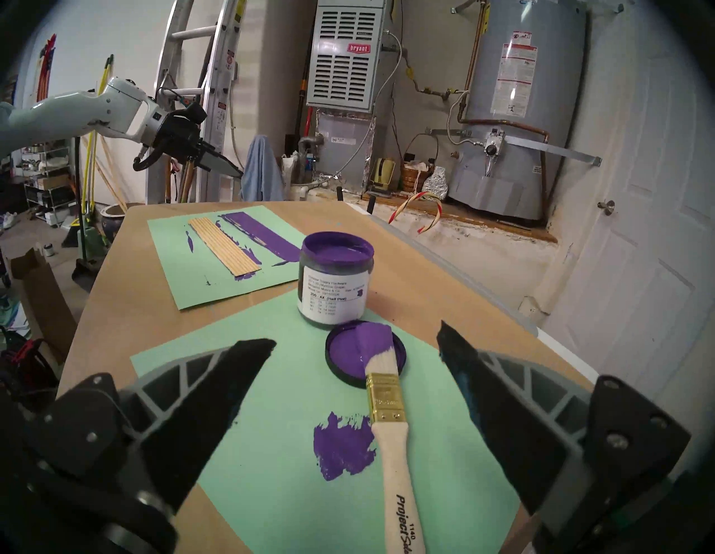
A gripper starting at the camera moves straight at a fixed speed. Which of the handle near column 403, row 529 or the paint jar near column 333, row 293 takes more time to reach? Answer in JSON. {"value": "the paint jar"}
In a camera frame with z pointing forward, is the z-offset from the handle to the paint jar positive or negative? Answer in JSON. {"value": "positive"}
